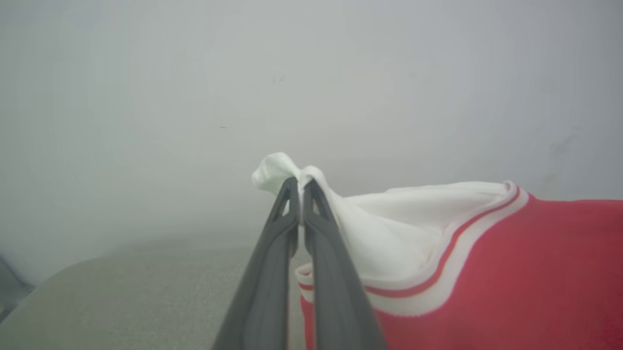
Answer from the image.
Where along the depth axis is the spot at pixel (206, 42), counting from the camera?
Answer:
13.9 inches
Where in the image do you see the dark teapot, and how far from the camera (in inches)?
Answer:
No dark teapot in view
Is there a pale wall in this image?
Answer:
Yep
